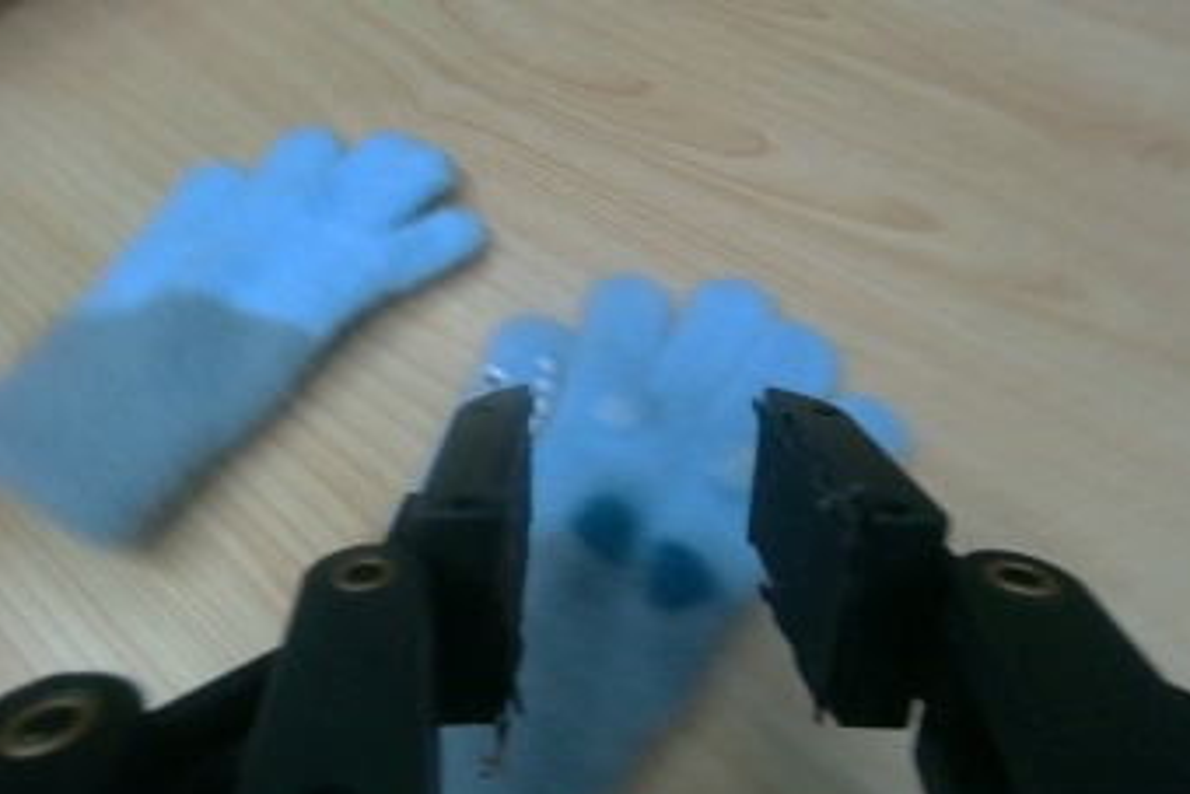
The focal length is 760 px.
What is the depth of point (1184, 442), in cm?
16.1
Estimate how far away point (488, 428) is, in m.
0.09
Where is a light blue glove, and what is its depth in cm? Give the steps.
Position in the image: (278, 246)
Endpoints: (8, 491), (417, 140)
Size in pixels = √((417 − 8)² + (491 − 140)²) = 539 px
Physical size ≈ 12.7 cm
Distance from the camera = focal length × physical size ÷ size in pixels = 760 × 12.7 ÷ 539 = 17.9 cm
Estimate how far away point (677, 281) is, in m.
0.19
